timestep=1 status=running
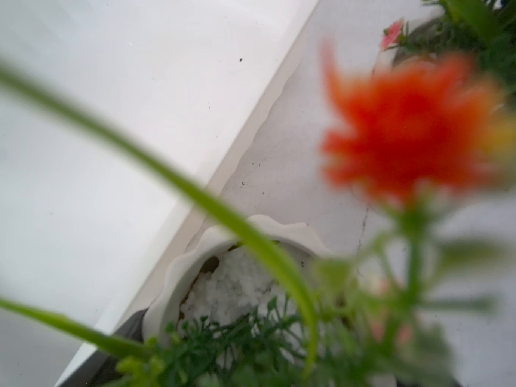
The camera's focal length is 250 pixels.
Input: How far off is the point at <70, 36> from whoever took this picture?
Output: approx. 241 mm
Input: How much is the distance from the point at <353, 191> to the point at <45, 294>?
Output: approx. 227 mm
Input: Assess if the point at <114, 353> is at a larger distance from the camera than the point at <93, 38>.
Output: no
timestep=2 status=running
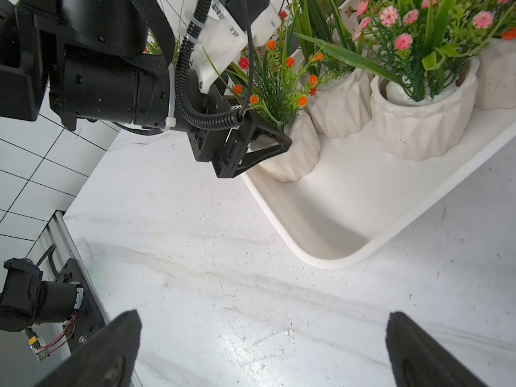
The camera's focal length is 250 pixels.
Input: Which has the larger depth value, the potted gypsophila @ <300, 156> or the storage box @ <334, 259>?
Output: the potted gypsophila
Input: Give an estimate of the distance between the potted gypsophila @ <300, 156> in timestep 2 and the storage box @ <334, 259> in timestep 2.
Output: approx. 138 mm
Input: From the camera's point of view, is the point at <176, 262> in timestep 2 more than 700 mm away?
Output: no
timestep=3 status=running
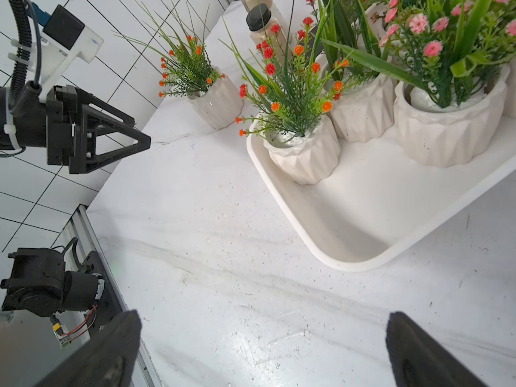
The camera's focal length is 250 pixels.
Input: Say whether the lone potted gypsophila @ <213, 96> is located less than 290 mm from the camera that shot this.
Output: no
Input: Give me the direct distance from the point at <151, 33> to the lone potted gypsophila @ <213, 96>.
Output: approx. 407 mm
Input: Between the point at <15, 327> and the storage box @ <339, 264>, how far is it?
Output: approx. 796 mm
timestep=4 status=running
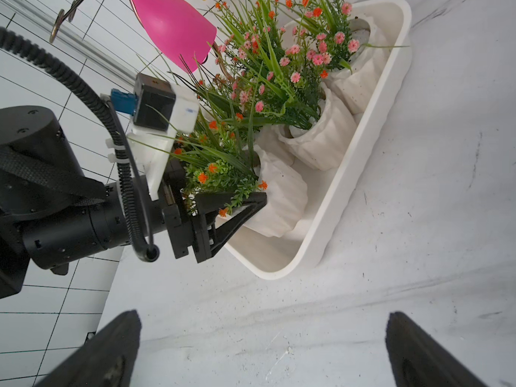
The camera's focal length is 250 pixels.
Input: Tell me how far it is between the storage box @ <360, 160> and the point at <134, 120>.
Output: approx. 235 mm
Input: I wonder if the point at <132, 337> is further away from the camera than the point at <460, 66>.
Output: no
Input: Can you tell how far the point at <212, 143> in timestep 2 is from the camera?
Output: approx. 243 mm
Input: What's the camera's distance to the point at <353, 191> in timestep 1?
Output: approx. 174 mm
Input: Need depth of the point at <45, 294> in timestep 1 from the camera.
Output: approx. 184 mm
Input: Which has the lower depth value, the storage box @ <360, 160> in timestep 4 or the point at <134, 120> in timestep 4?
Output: the point at <134, 120> in timestep 4
